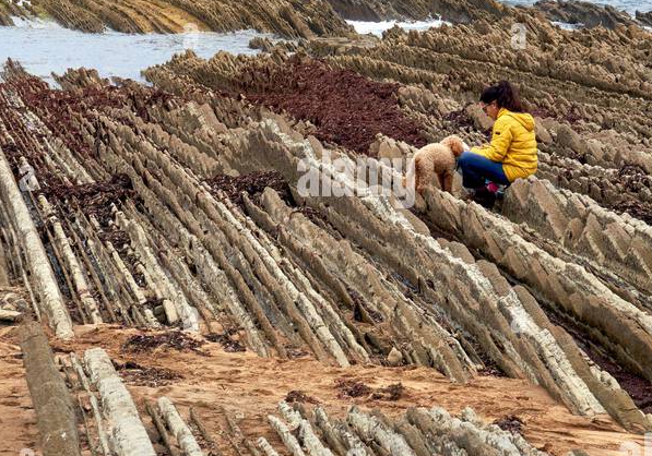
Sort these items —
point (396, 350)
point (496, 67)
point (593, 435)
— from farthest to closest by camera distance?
point (496, 67), point (396, 350), point (593, 435)

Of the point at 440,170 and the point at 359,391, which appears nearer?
the point at 359,391

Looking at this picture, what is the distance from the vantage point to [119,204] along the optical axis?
16.1 meters

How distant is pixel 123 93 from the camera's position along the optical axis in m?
26.4

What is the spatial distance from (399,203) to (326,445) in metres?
7.09

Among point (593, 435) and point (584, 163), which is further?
point (584, 163)

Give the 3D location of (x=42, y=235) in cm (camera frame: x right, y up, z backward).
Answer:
(-363, -9, -1483)

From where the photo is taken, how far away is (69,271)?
13.5 metres

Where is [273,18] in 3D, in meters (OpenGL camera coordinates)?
(-2.17, 8.74, -47.96)

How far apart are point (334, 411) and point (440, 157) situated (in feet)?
23.5

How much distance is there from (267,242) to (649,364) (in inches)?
200

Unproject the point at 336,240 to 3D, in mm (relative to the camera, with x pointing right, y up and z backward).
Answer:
(133, -151, -13806)

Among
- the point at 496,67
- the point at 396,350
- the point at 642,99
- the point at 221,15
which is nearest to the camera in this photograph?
the point at 396,350

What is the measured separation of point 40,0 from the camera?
5328cm

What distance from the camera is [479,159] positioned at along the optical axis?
15678 millimetres

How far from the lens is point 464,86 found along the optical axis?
85.2 feet

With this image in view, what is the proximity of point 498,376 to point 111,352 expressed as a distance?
3.63 metres

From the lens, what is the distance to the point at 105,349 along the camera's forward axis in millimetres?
10814

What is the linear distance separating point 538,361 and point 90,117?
14.1 meters

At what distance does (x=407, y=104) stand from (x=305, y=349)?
1308 cm

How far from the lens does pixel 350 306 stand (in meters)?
12.3

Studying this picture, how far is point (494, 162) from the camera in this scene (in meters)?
15.6

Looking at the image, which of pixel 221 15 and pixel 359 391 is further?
pixel 221 15
